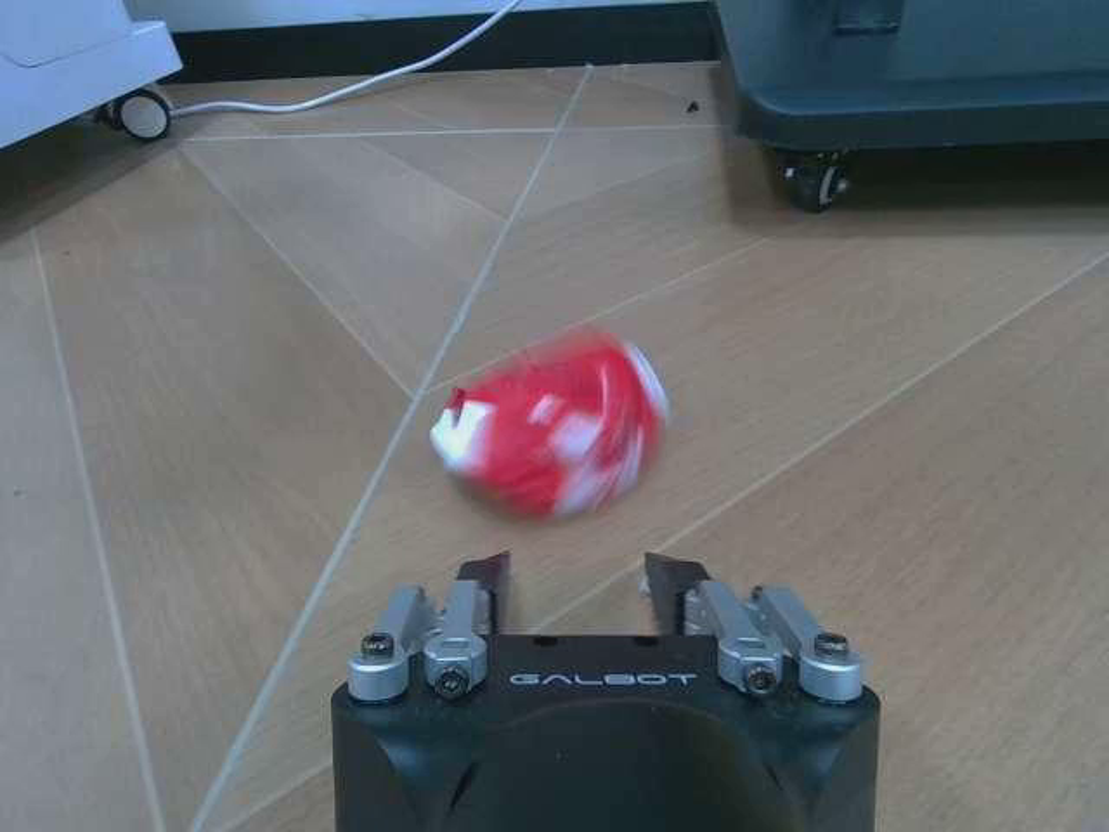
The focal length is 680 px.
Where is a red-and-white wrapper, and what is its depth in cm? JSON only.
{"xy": [557, 432], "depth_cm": 24.6}
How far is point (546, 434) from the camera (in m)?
0.246
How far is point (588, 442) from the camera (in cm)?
24.7
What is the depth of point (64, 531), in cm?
27.5
